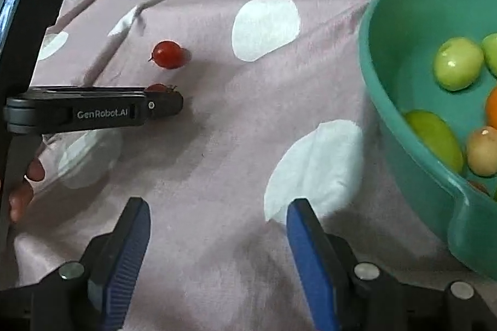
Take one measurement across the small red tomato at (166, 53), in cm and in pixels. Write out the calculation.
Physical size ≈ 3.5 cm
Opposite edges: (152, 50), (186, 59)
Size in the image = √((186 - 152)² + (59 - 50)²) = 35 px
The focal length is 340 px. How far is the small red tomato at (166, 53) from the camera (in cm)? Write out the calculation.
Distance = focal length × physical size / size in the image = 340 × 3.5 / 35 = 34.0 cm
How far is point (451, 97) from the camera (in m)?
0.191
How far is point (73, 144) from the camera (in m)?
0.300
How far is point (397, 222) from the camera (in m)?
0.152
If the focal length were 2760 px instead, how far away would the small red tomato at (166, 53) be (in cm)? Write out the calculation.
Distance = focal length × physical size / size in the image = 2760 × 3.5 / 35 = 276.0 cm
